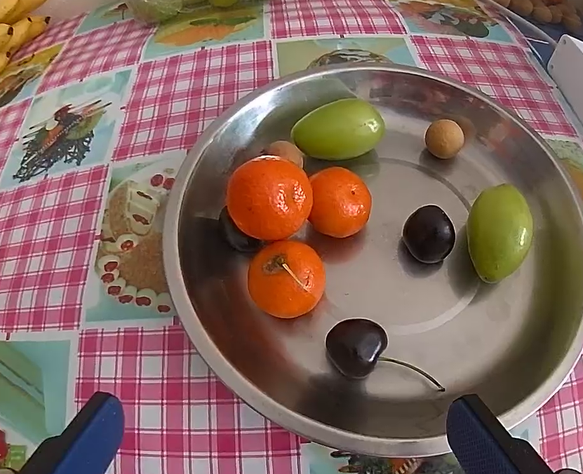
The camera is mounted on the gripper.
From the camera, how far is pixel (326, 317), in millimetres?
~194 millimetres
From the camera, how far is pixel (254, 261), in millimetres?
~183 millimetres
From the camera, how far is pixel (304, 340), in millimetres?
~188 millimetres
